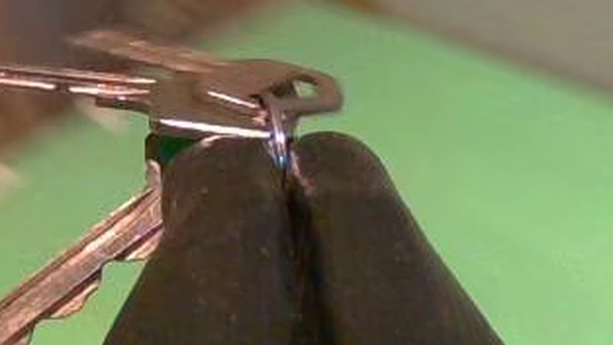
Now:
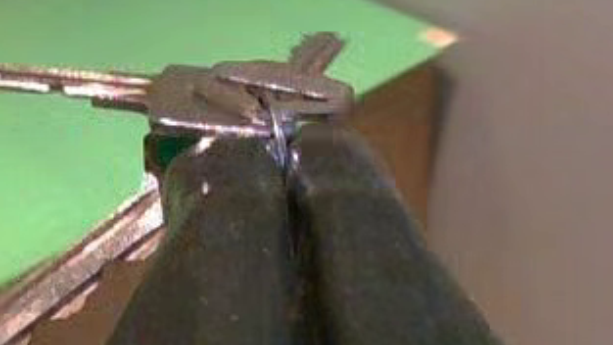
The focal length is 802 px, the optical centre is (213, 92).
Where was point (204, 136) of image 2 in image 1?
moved
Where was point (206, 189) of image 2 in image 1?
on the gripper
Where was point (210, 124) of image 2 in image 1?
moved
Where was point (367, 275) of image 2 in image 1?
on the gripper
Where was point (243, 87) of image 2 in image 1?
moved
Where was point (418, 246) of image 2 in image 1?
on the gripper
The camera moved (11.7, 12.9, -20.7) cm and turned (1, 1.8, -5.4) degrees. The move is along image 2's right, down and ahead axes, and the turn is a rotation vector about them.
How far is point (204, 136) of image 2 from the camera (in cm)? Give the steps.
In image 1: it moved, so can't triangulate
Depth ≈ 10.4 cm
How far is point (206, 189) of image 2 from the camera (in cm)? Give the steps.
In image 1: it moves with the camera, so can't triangulate
Depth ≈ 7.8 cm
